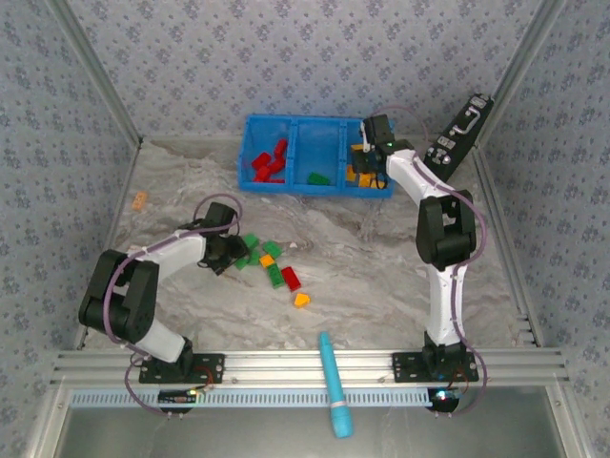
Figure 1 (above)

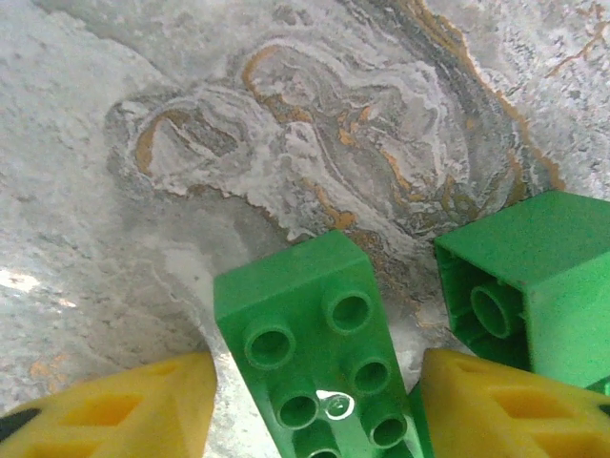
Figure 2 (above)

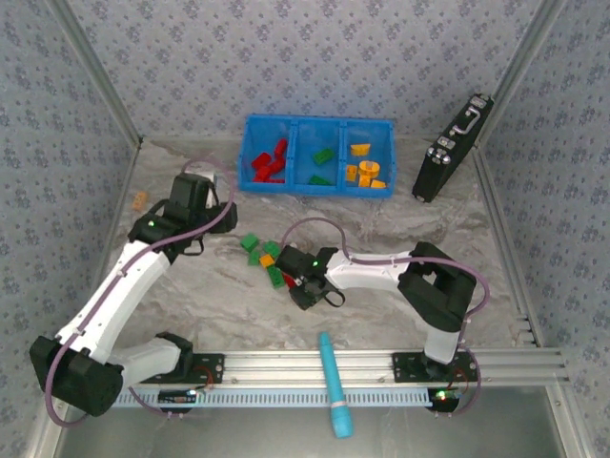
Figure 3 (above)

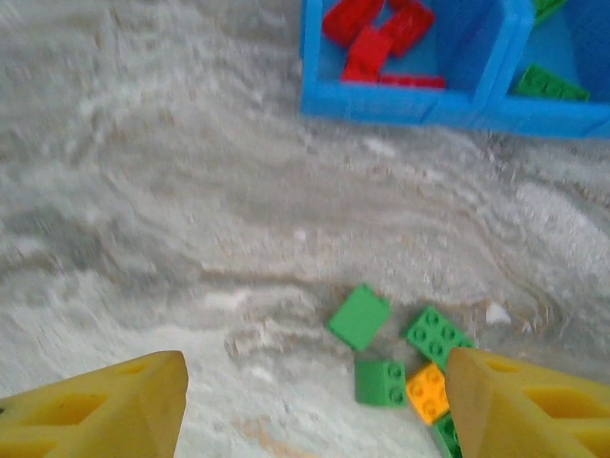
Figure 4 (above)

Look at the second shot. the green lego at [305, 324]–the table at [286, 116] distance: 4.4 cm
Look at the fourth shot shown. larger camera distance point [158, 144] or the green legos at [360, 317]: point [158, 144]
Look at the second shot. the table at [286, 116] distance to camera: 8.0 cm
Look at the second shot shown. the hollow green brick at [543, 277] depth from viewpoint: 7.0 cm
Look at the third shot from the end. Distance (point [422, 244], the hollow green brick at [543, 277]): 3.2 cm
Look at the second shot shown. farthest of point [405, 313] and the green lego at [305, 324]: point [405, 313]
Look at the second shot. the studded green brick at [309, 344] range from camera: 7.5 cm
